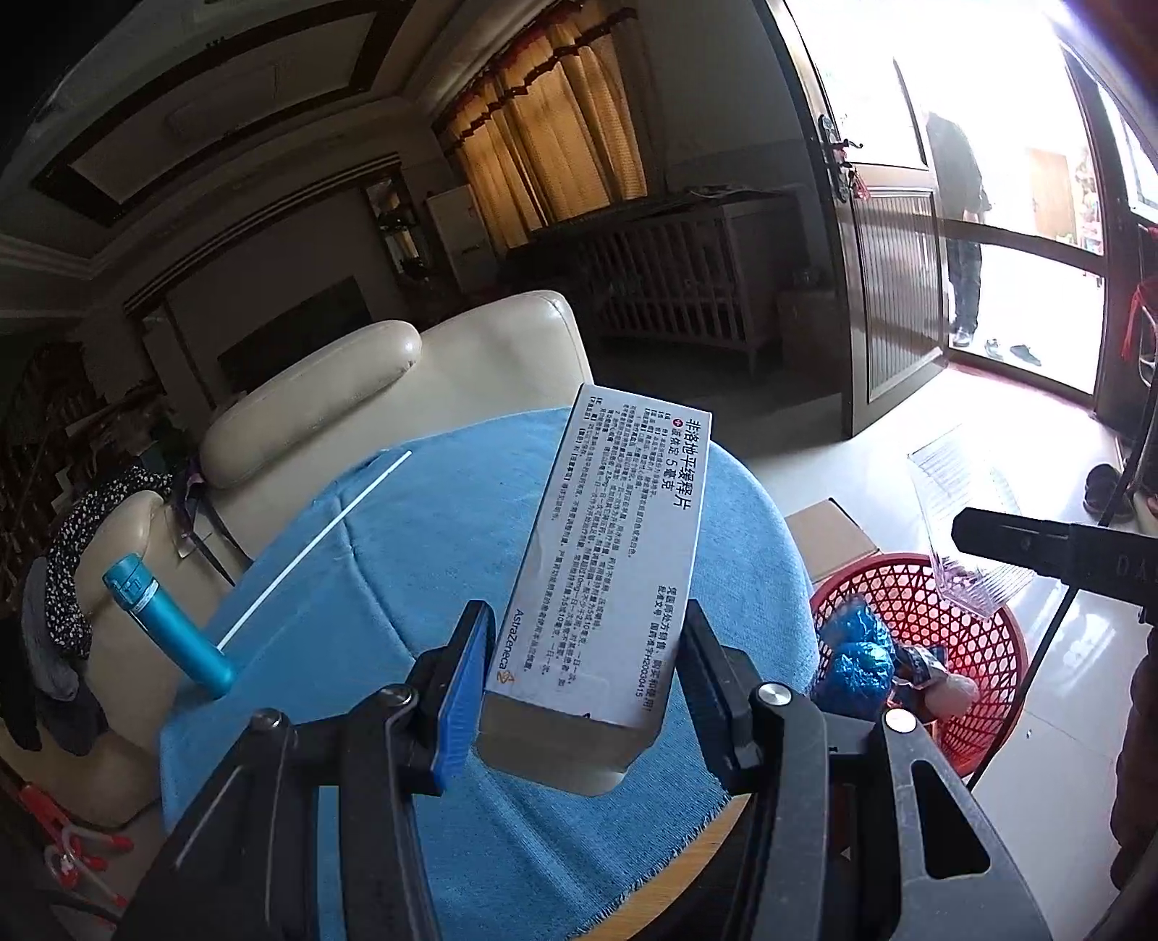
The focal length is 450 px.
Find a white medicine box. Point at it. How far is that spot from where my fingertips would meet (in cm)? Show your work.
Where the fingertips would meet: pixel (577, 612), depth ~ 13.1 cm
White medicine box: pixel (616, 551), depth ~ 11.5 cm
Forward = object depth - fingertip depth = 11.5 - 13.1 = -1.6 cm
Right of the fingertips ~ 1.0 cm
Down from the fingertips ~ -2.1 cm
Straight-line distance = sqrt(forward**2 + right**2 + down**2) = sqrt((-1.6)**2 + 1.0**2 + (-2.1)**2) = 2.8 cm
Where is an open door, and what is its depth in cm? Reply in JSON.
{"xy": [895, 278], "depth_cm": 116.9}
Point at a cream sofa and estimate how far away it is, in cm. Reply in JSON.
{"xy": [377, 391], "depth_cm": 79.6}
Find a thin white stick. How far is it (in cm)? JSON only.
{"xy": [309, 546], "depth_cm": 64.2}
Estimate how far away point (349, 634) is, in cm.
44.4
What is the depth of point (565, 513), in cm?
12.1
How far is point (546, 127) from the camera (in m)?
2.507
